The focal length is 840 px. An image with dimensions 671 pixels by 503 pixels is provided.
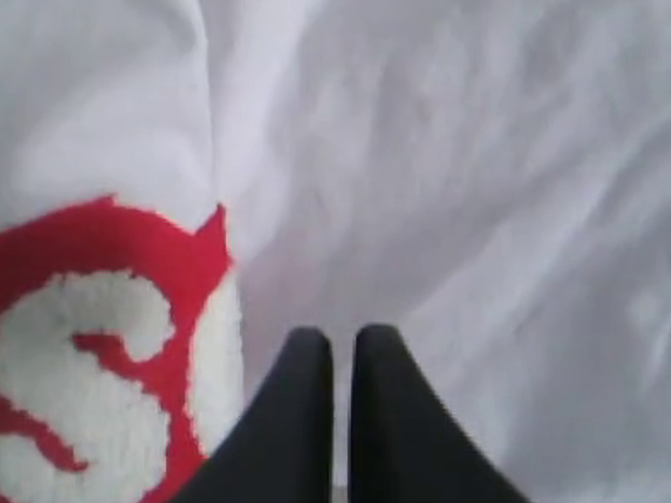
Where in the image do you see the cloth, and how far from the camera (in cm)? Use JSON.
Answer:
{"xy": [553, 130], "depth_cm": 17.8}

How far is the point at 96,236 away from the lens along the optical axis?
146 millimetres

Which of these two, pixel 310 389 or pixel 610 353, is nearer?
pixel 310 389

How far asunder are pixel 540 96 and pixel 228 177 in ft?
0.241

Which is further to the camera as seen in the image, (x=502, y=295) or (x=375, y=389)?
(x=502, y=295)

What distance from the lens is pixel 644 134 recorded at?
172 mm

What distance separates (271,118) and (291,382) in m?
0.107

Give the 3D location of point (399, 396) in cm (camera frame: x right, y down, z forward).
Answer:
(0.7, 1.6, 9.6)

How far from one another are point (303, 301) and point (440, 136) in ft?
0.168

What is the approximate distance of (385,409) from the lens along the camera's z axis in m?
0.093

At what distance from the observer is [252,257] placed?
0.669ft

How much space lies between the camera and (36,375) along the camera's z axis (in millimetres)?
147

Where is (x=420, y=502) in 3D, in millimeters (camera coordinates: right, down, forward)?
(7, 22, 77)

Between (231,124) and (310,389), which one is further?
(231,124)

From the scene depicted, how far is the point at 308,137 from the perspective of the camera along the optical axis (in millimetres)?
195

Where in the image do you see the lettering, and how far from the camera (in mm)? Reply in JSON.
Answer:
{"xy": [23, 370], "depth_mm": 148}

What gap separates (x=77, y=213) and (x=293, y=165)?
6.3 cm

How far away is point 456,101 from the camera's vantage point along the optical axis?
183mm

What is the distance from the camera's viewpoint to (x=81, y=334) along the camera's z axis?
0.146m
